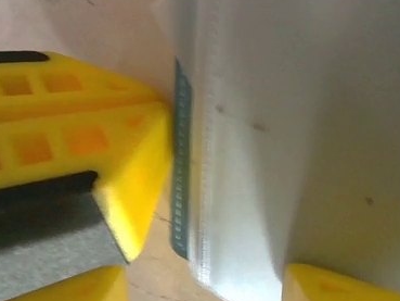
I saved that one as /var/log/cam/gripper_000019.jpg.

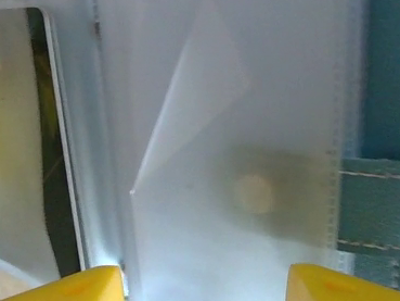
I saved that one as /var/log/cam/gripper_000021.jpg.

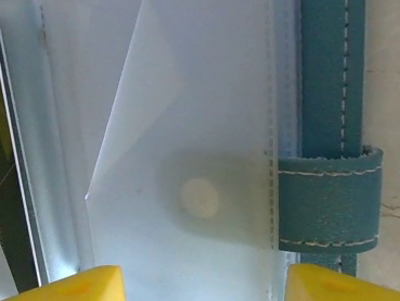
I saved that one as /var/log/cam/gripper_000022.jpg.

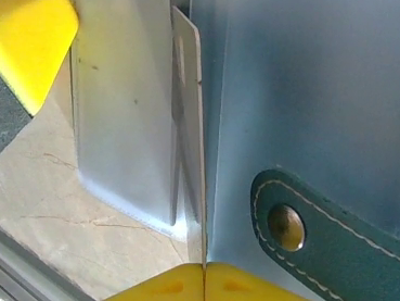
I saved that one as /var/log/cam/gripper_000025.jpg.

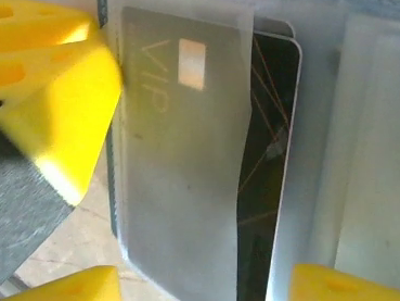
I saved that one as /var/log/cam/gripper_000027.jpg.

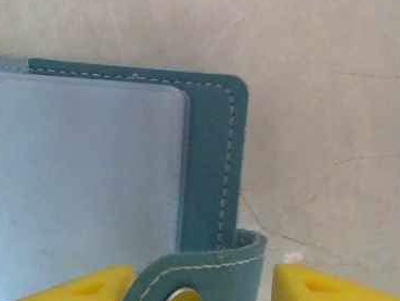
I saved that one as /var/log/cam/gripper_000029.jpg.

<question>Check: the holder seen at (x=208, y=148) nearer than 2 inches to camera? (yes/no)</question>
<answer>no</answer>
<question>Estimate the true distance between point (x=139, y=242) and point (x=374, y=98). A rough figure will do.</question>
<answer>Around 3 inches.</answer>
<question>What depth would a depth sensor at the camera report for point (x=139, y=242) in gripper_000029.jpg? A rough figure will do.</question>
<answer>That's 5 inches.</answer>
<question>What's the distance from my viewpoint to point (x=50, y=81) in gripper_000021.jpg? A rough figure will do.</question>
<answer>I'd estimate 5 inches.</answer>
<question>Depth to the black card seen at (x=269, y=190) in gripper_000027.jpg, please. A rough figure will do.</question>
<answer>Roughly 4 inches from the viewpoint.</answer>
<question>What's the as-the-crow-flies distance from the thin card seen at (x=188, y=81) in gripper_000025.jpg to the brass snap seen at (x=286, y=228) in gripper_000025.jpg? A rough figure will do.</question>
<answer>2 inches or so.</answer>
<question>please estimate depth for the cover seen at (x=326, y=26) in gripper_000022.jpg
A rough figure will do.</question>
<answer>I'd say 3 inches.</answer>
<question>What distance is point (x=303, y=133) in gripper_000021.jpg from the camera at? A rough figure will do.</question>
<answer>That's 4 inches.</answer>
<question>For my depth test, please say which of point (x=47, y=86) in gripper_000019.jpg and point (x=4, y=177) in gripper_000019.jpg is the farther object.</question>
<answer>Point (x=47, y=86) in gripper_000019.jpg is the more distant one.</answer>
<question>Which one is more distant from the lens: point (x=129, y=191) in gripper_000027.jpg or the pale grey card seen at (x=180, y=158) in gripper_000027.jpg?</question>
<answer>My answer is point (x=129, y=191) in gripper_000027.jpg.</answer>
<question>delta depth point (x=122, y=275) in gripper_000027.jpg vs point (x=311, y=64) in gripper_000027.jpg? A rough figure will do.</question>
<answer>About 4 inches further away.</answer>
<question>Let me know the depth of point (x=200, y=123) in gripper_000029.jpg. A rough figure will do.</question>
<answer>Estimated at 5 inches.</answer>
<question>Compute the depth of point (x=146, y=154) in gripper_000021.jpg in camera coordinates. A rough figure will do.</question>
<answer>That's 5 inches.</answer>
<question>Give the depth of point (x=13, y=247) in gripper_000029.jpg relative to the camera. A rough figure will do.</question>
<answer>5 inches or so.</answer>
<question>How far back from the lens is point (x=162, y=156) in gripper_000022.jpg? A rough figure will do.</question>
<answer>Roughly 4 inches from the viewpoint.</answer>
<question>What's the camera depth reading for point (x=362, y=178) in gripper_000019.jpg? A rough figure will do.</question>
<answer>Roughly 3 inches from the viewpoint.</answer>
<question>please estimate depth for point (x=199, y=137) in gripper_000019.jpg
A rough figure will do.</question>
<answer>That's 4 inches.</answer>
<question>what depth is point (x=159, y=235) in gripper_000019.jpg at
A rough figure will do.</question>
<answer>That's 6 inches.</answer>
